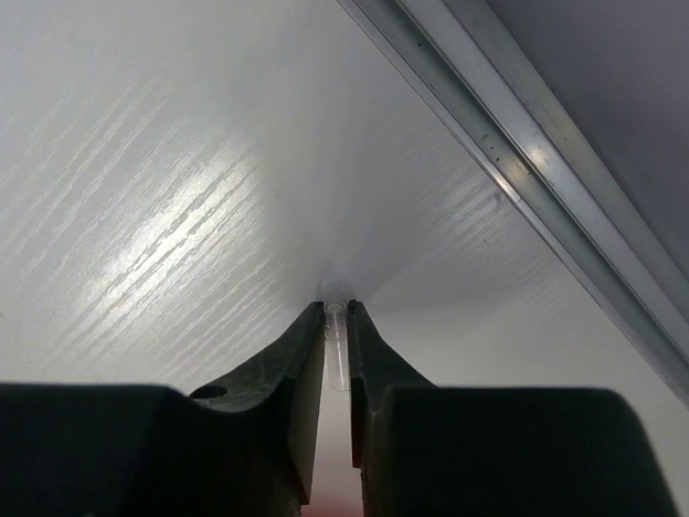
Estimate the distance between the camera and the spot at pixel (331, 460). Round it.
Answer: 0.18 m.
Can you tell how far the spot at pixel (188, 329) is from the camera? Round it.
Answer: 0.15 m.
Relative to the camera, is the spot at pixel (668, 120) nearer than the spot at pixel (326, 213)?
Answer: No.
